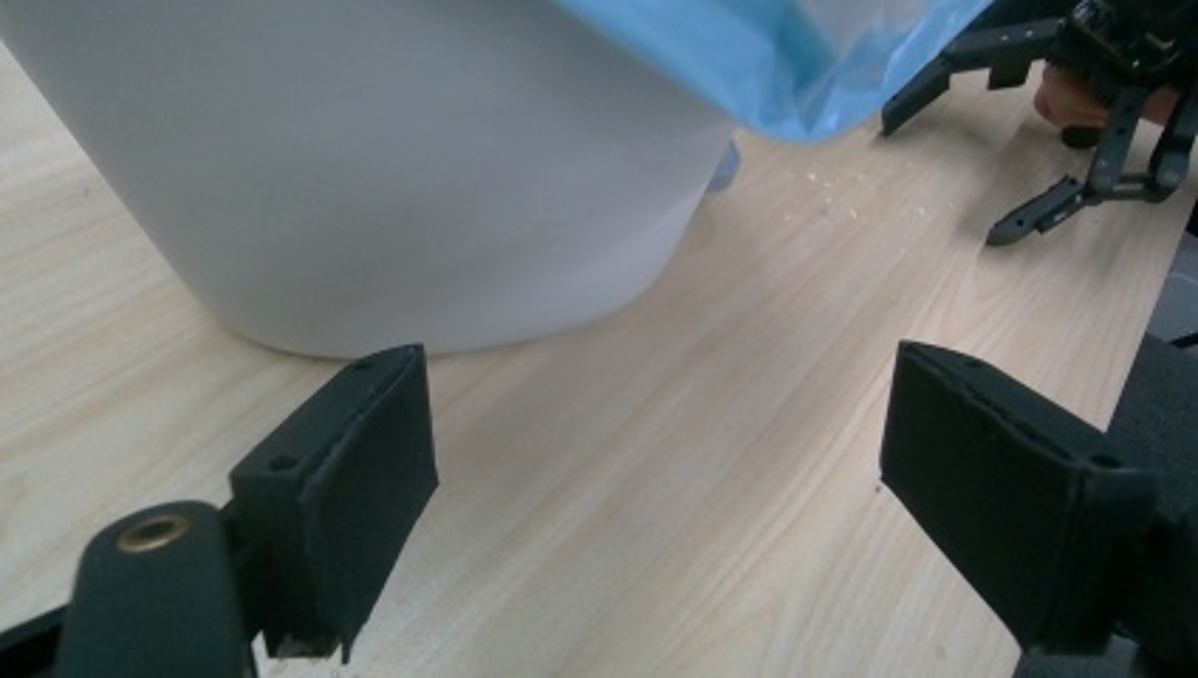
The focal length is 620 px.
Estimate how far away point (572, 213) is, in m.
0.17
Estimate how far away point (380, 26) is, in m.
0.11
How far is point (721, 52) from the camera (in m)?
0.10
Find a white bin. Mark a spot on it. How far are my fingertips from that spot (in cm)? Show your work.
Where the fingertips would meet: pixel (651, 380), depth: about 11.4 cm
White bin: pixel (425, 156), depth: about 13.5 cm
Forward = object depth - fingertip depth = 13.5 - 11.4 = 2.1 cm
Right of the fingertips: about -4.8 cm
Down from the fingertips: about -4.8 cm
Straight-line distance = sqrt(forward^2 + right^2 + down^2) = sqrt(2.1^2 + (-4.8)^2 + (-4.8)^2) = 7.1 cm
